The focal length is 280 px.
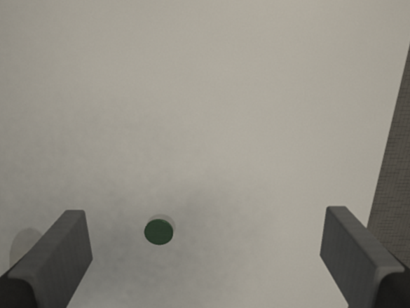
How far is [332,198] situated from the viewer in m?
0.18

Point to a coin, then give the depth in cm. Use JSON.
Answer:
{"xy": [158, 231], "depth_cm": 18.4}

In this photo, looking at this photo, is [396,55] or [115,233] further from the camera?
[115,233]

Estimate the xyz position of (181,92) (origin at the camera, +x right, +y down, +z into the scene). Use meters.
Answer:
(-0.013, -0.034, 0.155)

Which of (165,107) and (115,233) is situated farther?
(115,233)

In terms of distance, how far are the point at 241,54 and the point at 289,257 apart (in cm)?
13.8

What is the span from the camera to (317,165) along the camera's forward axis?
0.17m

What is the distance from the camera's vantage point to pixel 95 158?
16.9 centimetres

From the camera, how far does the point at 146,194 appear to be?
17.7 centimetres

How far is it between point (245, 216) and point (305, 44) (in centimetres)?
10.8

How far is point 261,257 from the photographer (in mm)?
193

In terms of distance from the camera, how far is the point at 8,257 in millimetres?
193

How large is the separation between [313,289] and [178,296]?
0.320 ft

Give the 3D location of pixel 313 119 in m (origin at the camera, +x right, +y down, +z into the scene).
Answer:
(0.062, -0.020, 0.161)

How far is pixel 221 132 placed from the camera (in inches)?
6.42

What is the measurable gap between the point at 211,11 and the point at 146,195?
0.11 meters

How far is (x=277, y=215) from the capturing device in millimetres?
182
